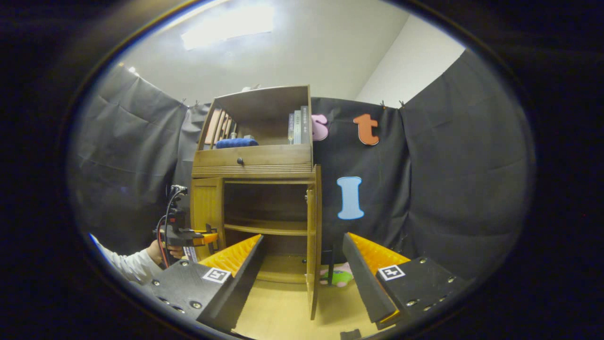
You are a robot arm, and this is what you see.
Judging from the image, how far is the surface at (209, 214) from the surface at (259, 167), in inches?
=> Just about 12.1 in.
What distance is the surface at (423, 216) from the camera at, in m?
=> Maybe 0.720 m.
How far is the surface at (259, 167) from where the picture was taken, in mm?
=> The camera is 567 mm from the surface at (259, 167).
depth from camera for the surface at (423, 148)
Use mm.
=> Around 810 mm.
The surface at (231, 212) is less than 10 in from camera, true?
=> no
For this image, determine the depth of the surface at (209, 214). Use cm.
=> It's 51.3 cm away.
